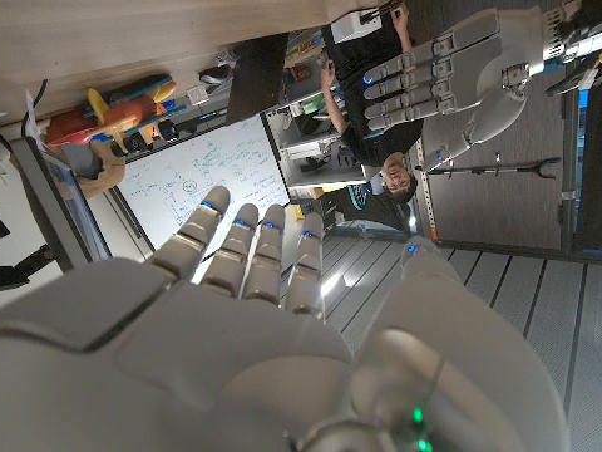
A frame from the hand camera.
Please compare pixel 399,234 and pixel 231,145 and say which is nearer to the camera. Pixel 231,145.
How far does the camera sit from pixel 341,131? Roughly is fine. 1.8 metres.
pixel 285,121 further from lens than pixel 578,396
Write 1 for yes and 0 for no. 1
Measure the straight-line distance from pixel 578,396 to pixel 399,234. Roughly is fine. 1.5 metres.
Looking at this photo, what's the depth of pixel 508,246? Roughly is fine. 2.0 metres.
